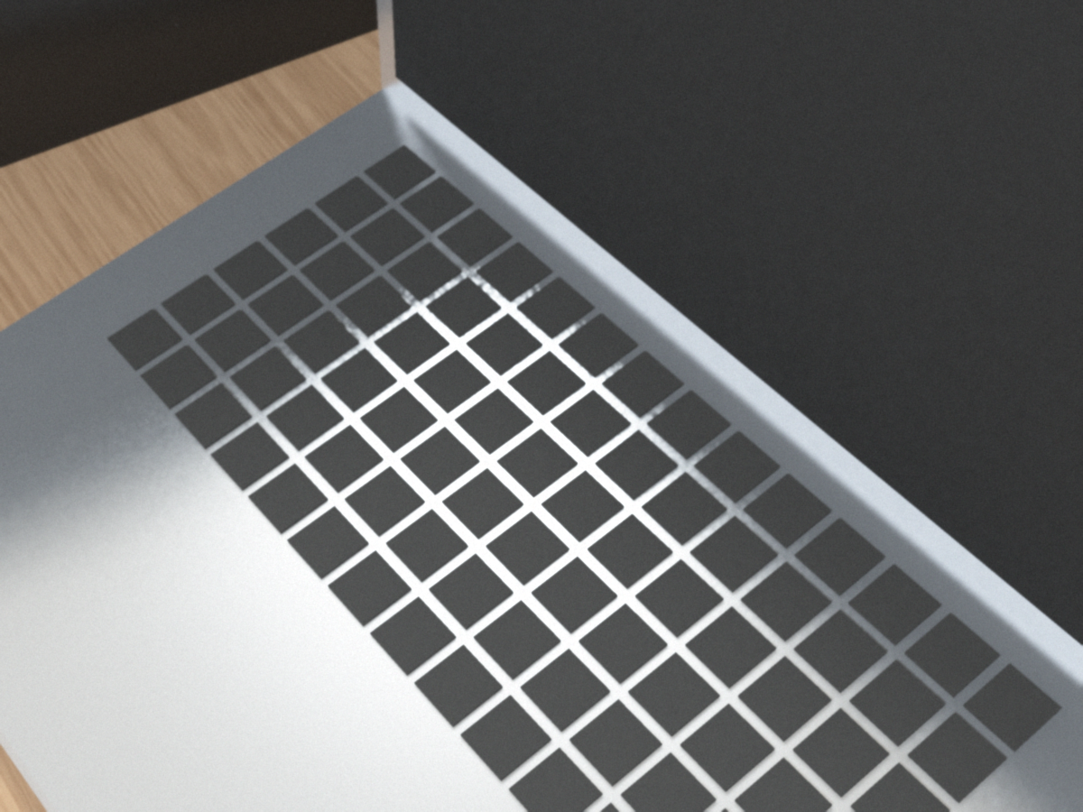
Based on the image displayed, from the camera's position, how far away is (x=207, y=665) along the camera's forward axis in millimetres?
435

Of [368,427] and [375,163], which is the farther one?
[375,163]

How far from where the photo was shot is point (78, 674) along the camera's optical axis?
17.23 inches

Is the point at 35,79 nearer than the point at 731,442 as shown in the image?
No

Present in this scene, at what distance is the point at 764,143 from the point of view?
0.410 m

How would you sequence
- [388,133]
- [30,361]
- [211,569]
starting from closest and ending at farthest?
[211,569]
[30,361]
[388,133]

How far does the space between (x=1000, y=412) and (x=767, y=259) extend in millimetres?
75

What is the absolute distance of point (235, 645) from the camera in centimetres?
43.8

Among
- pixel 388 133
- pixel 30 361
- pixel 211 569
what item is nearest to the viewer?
pixel 211 569

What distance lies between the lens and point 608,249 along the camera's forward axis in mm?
490

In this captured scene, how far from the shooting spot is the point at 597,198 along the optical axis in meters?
0.482

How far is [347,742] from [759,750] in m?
0.101

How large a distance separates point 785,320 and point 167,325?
185 mm

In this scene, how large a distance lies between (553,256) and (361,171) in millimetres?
73

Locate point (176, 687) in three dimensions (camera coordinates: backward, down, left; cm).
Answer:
(-43.2, 7.2, 9.3)

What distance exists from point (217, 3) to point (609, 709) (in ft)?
0.906

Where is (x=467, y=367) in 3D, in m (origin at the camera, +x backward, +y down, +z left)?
(-0.482, -0.011, 0.021)

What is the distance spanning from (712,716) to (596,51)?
175 mm

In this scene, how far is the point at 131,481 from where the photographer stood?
1.547 feet

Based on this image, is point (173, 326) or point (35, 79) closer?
point (173, 326)

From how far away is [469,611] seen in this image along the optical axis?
0.436m

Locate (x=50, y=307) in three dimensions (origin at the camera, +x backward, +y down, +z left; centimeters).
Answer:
(-51.3, -3.0, 14.8)

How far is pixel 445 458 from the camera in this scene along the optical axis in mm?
464
